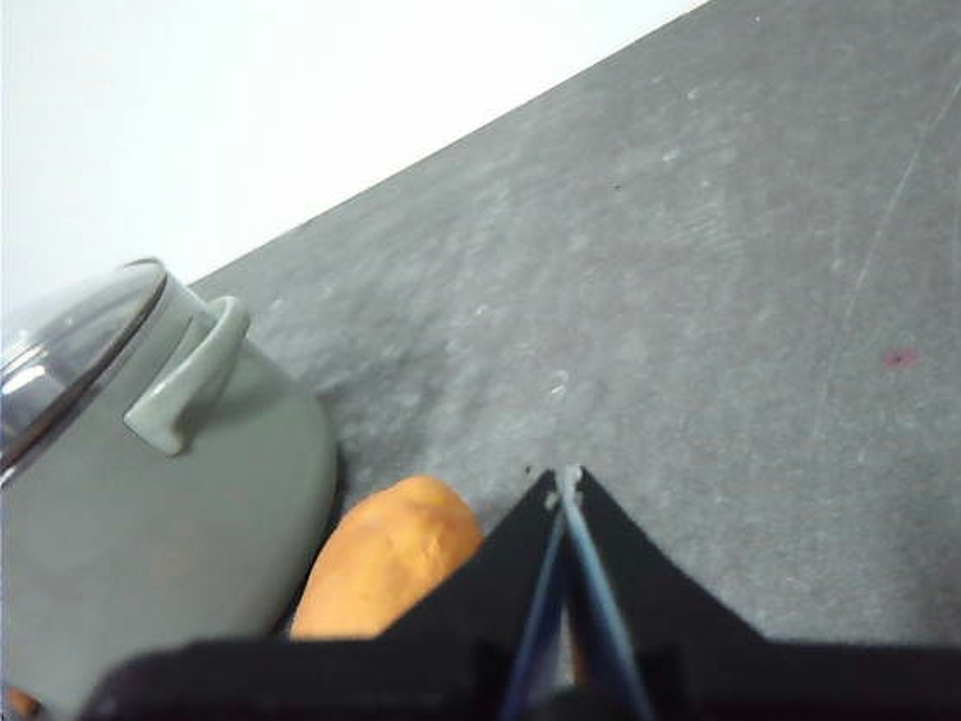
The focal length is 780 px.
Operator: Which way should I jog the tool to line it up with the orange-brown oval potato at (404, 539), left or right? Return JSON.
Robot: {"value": "left"}
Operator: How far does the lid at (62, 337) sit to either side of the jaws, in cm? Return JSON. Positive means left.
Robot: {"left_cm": 26.9}
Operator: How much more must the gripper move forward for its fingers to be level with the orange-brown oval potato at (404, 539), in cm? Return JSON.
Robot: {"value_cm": 9.5}
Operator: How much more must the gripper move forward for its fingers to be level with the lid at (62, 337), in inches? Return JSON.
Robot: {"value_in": 10.9}
